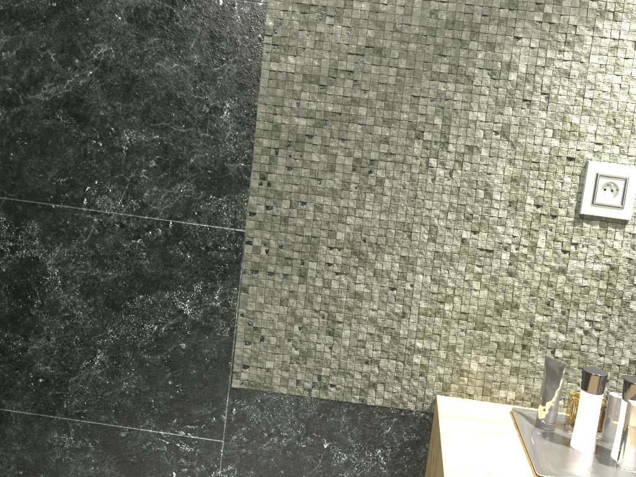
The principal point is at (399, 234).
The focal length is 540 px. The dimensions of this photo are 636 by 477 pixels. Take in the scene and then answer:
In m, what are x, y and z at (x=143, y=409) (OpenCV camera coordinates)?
(-0.66, 0.45, 1.40)

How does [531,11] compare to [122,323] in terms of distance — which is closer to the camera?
[531,11]

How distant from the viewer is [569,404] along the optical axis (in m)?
18.8

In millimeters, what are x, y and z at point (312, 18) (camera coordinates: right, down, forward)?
(-207, -516, 1298)

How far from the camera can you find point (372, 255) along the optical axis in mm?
1343

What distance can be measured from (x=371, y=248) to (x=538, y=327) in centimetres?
46

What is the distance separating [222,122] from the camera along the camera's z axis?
1329 millimetres

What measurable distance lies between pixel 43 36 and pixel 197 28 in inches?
15.0

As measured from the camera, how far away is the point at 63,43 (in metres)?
1.32

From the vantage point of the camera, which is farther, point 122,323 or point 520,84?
point 122,323

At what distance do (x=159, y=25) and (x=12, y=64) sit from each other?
383mm

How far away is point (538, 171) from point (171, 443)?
45.7 inches

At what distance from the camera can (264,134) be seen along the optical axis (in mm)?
1327

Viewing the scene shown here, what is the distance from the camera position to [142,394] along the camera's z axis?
1.40m

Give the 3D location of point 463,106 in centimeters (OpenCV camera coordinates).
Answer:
(15, -31, 130)

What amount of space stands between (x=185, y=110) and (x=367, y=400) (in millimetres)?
849

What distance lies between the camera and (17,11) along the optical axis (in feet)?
4.34

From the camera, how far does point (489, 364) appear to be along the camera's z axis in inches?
53.4

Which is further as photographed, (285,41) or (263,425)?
(263,425)

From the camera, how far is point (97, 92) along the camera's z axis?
4.37 ft

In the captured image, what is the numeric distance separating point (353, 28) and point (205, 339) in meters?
0.85
